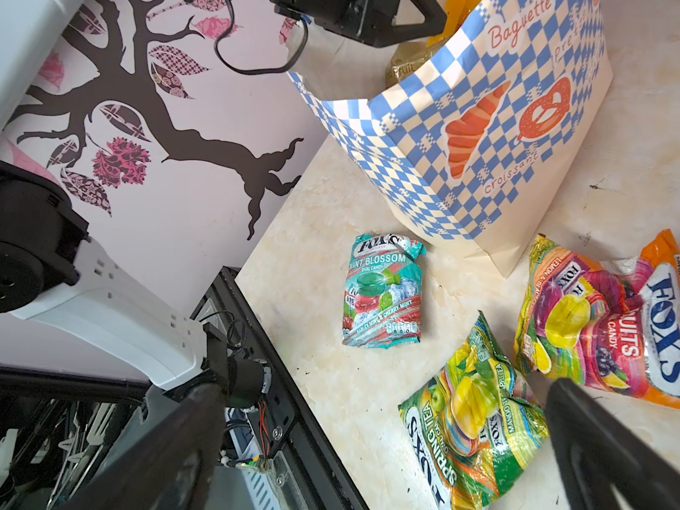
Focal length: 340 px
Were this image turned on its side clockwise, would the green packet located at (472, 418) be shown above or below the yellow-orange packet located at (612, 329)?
above
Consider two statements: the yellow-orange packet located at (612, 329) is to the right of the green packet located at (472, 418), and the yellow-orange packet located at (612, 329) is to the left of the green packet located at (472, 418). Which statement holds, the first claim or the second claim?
the first claim
